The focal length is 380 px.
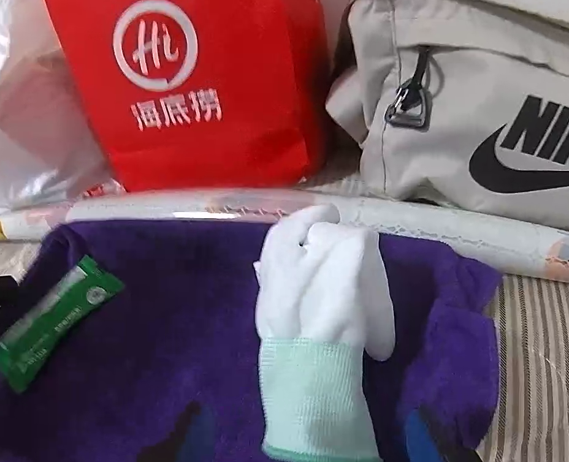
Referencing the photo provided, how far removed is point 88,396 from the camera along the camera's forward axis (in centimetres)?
20.7

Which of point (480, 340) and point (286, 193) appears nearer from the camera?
point (480, 340)

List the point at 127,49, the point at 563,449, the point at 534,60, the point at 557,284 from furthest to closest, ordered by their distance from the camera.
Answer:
the point at 127,49
the point at 557,284
the point at 534,60
the point at 563,449

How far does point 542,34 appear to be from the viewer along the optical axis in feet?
0.636

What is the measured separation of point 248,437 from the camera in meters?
0.173

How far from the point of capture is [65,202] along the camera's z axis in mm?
364

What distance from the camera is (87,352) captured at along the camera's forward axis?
0.237m

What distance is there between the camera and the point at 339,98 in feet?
0.983

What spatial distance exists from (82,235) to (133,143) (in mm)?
110

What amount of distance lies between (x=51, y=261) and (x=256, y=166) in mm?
205

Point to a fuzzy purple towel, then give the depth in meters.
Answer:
(154, 374), 0.216 meters

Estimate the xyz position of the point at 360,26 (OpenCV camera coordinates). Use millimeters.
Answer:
(54, -161, 257)

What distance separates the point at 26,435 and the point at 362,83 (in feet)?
1.146

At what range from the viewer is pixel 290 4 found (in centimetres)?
25.5

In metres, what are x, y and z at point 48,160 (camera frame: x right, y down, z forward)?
(-0.261, -0.092, 0.359)

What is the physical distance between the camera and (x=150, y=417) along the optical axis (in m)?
0.192

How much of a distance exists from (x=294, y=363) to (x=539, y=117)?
22.0 centimetres

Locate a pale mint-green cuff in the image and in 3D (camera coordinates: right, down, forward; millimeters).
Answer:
(323,350), at (17, 52, 160)

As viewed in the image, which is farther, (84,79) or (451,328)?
(84,79)
